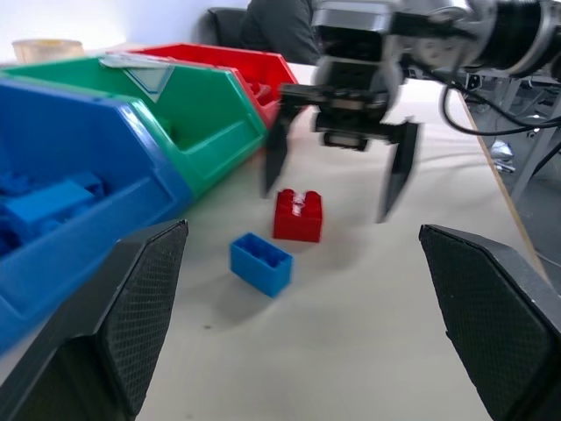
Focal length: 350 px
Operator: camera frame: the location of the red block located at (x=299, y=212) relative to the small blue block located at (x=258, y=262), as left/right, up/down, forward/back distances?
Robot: 0.023 m right / 0.025 m up / 0.044 m forward
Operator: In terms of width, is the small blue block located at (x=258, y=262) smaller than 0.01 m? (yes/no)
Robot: No
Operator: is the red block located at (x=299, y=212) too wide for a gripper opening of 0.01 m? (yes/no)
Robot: Yes
